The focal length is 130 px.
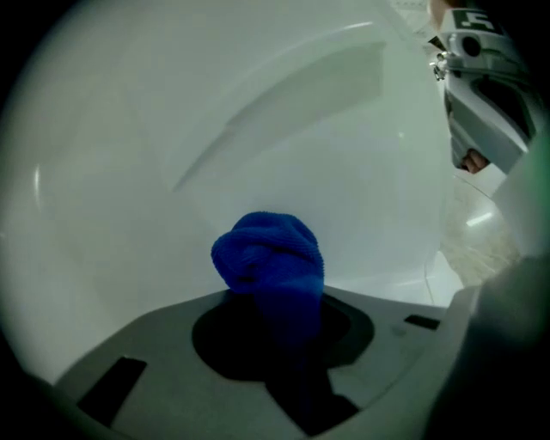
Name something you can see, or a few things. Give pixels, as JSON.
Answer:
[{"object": "white dispenser cabinet", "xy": [257, 121]}]

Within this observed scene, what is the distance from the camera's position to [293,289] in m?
0.070

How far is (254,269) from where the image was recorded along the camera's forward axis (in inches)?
3.11

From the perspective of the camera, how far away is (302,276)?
0.075 metres

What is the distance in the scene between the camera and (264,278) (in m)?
0.075

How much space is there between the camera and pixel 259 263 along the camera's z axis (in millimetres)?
78

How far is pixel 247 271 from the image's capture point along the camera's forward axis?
0.259ft

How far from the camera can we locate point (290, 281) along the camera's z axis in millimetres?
72
